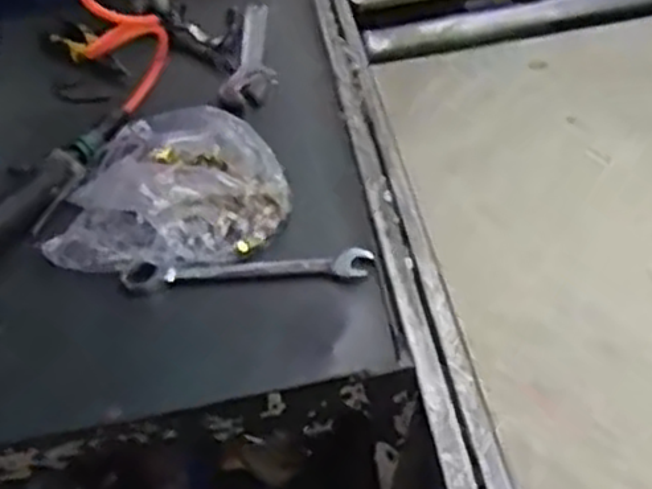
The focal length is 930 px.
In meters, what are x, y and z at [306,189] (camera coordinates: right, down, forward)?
(-0.018, -0.050, 0.847)

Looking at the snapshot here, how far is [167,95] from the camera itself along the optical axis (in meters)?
1.023

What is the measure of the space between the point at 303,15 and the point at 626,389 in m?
0.674

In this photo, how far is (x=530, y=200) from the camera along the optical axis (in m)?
0.797

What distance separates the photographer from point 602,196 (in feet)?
2.547

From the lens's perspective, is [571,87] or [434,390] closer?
[434,390]

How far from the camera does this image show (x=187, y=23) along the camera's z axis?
3.634 feet

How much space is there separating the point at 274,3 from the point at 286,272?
1.688ft

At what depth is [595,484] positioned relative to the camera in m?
0.570

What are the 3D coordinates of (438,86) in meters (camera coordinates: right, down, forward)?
(0.123, -0.172, 1.004)

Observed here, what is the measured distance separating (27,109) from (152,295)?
0.447 meters

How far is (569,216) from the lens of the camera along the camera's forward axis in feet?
2.518

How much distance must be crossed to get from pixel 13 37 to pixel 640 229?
772 millimetres

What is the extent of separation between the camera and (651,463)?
1.893ft

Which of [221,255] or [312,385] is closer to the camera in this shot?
[312,385]

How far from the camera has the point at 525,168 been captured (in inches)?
33.04

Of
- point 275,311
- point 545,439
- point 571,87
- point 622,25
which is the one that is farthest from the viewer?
point 622,25

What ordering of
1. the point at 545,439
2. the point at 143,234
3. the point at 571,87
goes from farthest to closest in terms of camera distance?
the point at 571,87, the point at 143,234, the point at 545,439

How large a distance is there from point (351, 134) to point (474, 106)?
0.133m

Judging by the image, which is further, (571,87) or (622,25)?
(622,25)

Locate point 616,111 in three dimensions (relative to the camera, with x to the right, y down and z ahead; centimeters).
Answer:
(28.5, -13.0, 89.2)

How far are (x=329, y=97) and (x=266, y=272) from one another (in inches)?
11.07

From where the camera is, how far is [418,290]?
0.737 m
